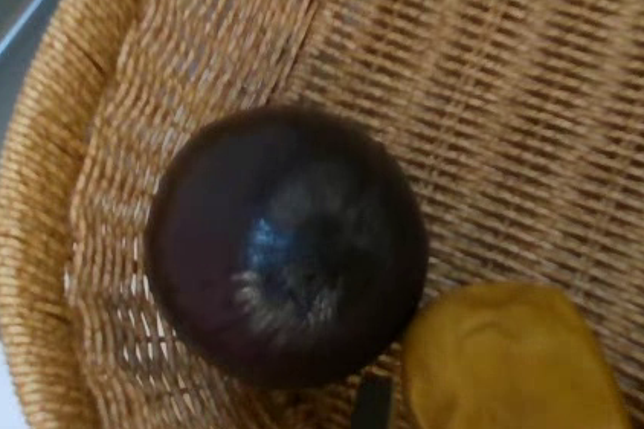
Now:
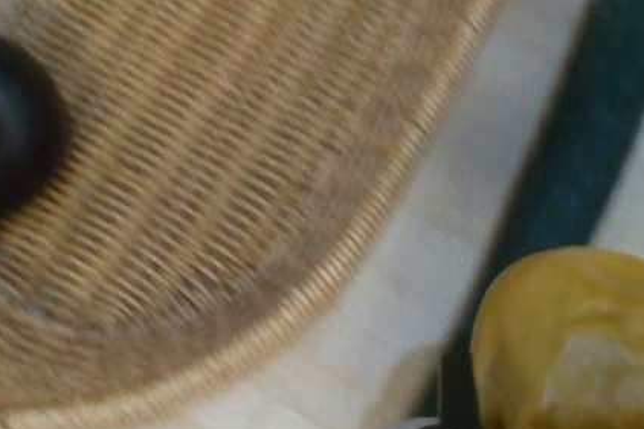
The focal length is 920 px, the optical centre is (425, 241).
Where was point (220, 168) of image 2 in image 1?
[614, 257]
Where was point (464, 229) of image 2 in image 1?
out of view
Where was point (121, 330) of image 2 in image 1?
out of view
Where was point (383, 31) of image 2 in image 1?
out of view
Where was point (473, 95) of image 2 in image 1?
out of view
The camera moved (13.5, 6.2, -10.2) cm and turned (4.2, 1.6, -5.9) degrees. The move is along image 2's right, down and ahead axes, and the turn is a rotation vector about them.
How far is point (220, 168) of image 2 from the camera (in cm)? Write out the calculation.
In image 1: (614, 257)
Lens distortion: small
Corrected for the turn = (614, 257) rotated by (-4.2, -1.6, 5.9) degrees = (582, 342)
Shift in x = 582 - 220 = 362 px
Pixels from centre = 582 - 425 = 157 px
Depth = (focal length · move right - pixels from centre · move ahead) / shift = (920 · 13.5 - 157 · (-10.2)) / 362 = (12420 - (-1601.4)) / 362 = 14021.4 / 362 = 38.7 cm
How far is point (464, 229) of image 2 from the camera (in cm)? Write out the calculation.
In image 1: out of view, so can't triangulate
Depth by eye ≈ 38.3 cm
